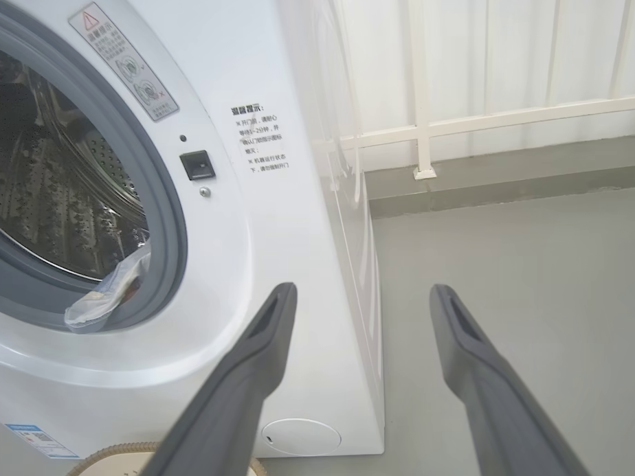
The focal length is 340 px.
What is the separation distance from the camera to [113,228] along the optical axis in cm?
61.7

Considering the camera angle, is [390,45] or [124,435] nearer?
[124,435]

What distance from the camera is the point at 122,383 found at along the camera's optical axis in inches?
16.23

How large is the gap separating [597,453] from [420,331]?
1.008 ft

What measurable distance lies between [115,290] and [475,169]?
0.958m

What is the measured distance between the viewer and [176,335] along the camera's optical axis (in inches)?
14.88

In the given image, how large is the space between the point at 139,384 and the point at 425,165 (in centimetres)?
85.9

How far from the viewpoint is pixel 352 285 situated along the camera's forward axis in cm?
31.6

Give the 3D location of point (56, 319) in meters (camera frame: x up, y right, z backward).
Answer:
(-0.088, -0.282, -0.382)

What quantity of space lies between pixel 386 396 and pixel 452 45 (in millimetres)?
848

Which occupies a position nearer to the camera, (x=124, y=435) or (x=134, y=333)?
(x=134, y=333)

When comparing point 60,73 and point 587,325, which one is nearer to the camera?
point 60,73

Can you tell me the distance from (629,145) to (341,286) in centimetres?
112.5

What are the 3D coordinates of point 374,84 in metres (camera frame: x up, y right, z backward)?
(0.413, 0.153, -0.888)

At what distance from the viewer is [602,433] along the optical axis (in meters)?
0.398

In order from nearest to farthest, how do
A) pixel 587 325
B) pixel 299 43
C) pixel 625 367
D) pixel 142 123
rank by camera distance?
pixel 299 43 → pixel 142 123 → pixel 625 367 → pixel 587 325

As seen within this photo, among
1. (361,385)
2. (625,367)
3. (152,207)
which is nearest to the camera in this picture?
(152,207)

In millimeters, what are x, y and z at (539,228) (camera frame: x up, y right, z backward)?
(24, 557, -783)

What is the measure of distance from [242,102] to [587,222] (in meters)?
0.905

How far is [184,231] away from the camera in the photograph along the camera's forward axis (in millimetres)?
300

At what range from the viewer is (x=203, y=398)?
6.3 cm

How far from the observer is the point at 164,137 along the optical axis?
0.829 feet

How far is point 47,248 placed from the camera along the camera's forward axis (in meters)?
0.530
